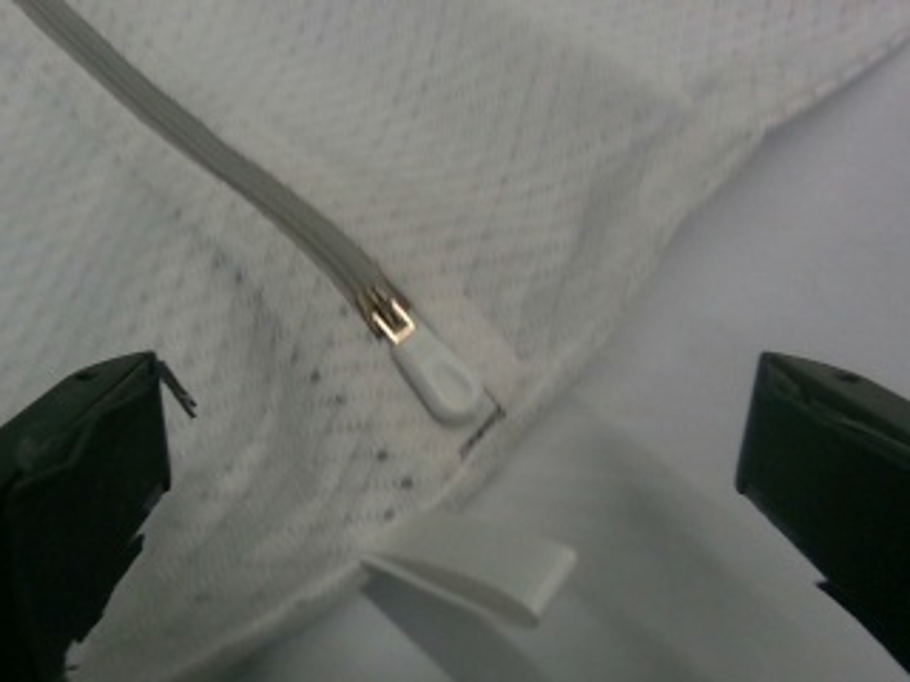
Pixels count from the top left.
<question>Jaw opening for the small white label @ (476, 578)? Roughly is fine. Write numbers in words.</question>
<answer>Thirteen millimetres.</answer>
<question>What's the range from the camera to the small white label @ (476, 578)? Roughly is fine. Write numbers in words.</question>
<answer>One hundred millimetres.</answer>
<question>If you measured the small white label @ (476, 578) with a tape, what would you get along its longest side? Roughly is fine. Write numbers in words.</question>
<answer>Thirty-one millimetres.</answer>
